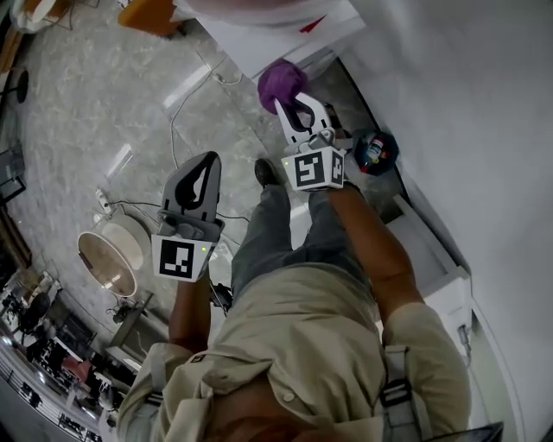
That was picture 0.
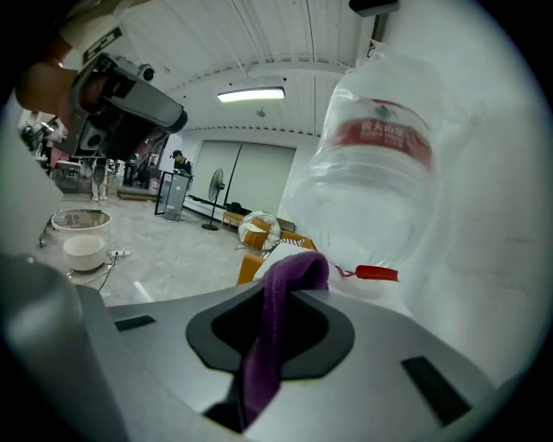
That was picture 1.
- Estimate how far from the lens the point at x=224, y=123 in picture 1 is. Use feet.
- Approximately 10.8 ft
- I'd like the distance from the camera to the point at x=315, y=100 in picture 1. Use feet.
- Approximately 5.7 ft
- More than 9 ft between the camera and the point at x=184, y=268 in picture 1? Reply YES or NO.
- NO
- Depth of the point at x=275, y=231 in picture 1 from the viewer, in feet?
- Approximately 8.8 ft
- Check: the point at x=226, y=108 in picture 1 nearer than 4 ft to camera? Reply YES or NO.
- NO
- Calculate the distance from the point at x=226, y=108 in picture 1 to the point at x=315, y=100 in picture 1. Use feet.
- Approximately 7.1 ft
